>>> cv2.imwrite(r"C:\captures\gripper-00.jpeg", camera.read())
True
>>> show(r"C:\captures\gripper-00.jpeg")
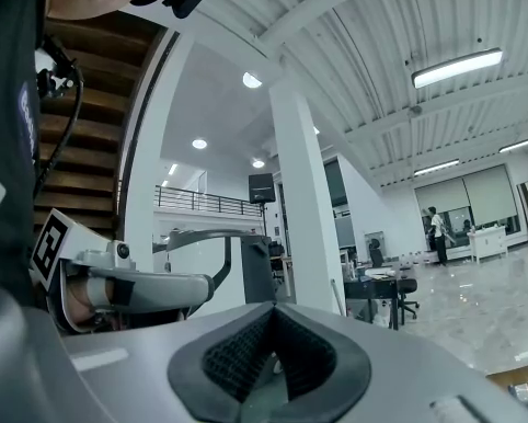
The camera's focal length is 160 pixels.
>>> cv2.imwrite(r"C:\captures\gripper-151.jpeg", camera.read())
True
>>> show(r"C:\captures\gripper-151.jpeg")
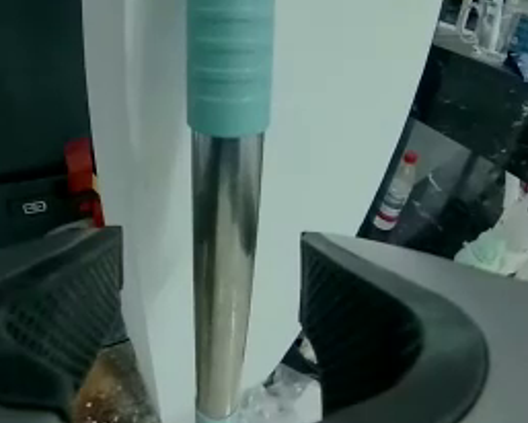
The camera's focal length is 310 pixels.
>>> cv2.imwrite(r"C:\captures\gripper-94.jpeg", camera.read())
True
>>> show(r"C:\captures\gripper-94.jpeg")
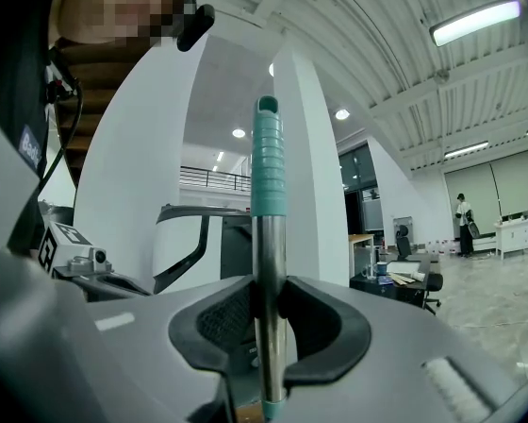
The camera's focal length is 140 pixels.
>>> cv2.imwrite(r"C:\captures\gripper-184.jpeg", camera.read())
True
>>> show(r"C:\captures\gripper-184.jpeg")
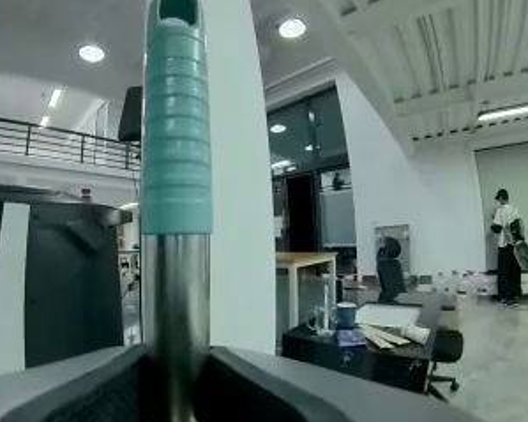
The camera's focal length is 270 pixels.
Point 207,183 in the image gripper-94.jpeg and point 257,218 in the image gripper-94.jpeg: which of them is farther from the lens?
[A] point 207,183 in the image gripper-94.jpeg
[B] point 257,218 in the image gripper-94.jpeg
[A] point 207,183 in the image gripper-94.jpeg
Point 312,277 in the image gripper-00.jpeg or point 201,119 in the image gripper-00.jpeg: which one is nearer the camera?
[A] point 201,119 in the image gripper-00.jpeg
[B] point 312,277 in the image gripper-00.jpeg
[B] point 312,277 in the image gripper-00.jpeg
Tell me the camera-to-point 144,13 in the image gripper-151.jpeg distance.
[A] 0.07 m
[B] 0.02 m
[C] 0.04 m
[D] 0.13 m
[A] 0.07 m
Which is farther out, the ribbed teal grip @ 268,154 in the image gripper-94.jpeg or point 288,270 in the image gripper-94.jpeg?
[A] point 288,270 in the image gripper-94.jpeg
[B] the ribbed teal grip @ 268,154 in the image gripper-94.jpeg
[A] point 288,270 in the image gripper-94.jpeg
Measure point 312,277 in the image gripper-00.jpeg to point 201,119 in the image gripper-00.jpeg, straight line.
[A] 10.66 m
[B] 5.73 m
[B] 5.73 m
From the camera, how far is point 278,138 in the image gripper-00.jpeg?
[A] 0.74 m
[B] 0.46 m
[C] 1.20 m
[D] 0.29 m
[C] 1.20 m
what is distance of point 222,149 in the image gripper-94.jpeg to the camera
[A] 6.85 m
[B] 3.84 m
[A] 6.85 m
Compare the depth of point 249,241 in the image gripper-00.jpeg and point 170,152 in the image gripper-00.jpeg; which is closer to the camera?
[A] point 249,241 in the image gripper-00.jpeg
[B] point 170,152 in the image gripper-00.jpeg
[A] point 249,241 in the image gripper-00.jpeg
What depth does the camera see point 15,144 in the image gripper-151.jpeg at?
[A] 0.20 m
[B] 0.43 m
[B] 0.43 m
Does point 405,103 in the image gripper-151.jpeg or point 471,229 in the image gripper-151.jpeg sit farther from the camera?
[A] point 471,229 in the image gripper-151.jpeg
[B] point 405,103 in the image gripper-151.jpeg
[A] point 471,229 in the image gripper-151.jpeg
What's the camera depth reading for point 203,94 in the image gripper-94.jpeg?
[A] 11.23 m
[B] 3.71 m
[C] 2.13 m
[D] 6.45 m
[B] 3.71 m
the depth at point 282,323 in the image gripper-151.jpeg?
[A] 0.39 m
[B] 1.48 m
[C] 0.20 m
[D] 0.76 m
[A] 0.39 m
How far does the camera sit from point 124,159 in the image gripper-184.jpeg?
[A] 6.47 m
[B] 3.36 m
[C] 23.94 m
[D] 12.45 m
[A] 6.47 m
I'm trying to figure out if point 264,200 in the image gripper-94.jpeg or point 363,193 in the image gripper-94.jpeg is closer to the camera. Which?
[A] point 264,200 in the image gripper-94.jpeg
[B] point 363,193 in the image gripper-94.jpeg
[A] point 264,200 in the image gripper-94.jpeg
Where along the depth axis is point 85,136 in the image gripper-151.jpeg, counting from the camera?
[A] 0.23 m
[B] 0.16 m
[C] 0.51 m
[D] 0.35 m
[C] 0.51 m
